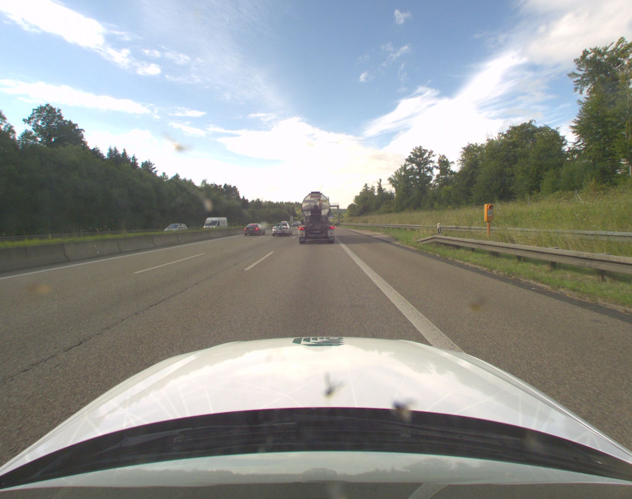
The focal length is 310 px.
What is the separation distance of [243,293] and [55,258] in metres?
10.8

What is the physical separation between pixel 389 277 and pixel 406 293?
1912mm

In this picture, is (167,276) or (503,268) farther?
(167,276)

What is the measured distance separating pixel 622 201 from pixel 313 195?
15276 millimetres

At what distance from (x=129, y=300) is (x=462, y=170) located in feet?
258

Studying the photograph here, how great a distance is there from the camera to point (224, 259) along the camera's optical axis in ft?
42.5

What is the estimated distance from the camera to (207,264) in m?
11.6

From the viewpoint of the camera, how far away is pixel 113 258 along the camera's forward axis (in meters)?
14.3

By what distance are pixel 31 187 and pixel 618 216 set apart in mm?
51596

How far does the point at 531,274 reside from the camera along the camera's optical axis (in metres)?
7.35

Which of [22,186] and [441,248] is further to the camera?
[22,186]

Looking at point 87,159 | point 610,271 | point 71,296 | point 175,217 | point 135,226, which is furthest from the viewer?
point 175,217

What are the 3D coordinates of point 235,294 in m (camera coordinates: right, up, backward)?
(-1.71, -0.92, -6.71)

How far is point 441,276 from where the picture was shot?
26.9 ft

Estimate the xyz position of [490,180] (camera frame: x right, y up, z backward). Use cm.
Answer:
(3461, 1358, -6029)

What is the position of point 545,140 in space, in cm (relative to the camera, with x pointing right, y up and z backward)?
(3665, 1730, -4795)

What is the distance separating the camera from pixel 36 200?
3309 centimetres

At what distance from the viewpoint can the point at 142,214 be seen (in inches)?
2194

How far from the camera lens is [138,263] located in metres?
12.2

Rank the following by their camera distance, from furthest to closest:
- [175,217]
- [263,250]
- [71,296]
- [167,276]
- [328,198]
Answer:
[175,217], [328,198], [263,250], [167,276], [71,296]

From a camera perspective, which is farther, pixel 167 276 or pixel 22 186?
pixel 22 186

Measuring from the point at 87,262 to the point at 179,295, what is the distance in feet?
30.4

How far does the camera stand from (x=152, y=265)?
11678 mm
